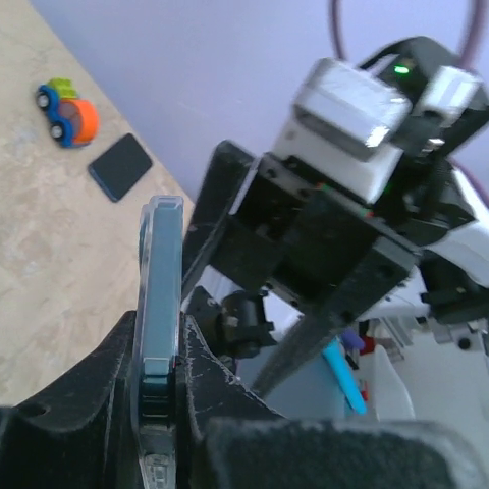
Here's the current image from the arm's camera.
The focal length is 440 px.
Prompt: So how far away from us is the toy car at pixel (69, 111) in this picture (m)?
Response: 0.609 m

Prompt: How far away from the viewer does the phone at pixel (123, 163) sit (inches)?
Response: 28.1 in

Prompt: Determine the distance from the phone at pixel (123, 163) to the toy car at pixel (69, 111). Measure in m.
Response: 0.133 m

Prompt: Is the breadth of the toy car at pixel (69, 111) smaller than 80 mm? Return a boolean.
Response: True

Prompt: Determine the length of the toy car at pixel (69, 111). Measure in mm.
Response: 101 mm

